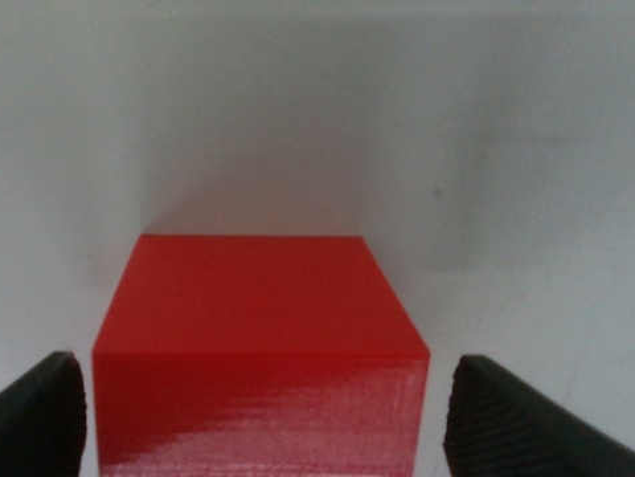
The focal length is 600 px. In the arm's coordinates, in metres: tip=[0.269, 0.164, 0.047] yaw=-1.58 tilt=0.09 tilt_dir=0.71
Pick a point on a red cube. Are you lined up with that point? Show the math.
Red cube: at (261, 347)
Spot straight below the gripper: (268, 397)
Error right in the image ≈ -0.001 m
Error up in the image ≈ 0.019 m
Image right, in the arm's axes = (cos(yaw), sin(yaw)) = (cos(-1.58), sin(-1.58)) = (-0.009, -1.000)
Image up, in the arm's axes = (-sin(yaw), cos(yaw)) = (1.000, -0.009)
Move = error right × image right + error up × image up = -0.001 × (-0.009, -1.000) + 0.019 × (1.000, -0.009) = (0.019, 0.001) m
Goal = tip + move = (0.269, 0.164) + (0.019, 0.001) = (0.288, 0.165) m
Distance to move = √(0.019² + 0.001²) = 0.019 m
Lined up (within 0.02 m)? 0.019 < 0.02, so yes
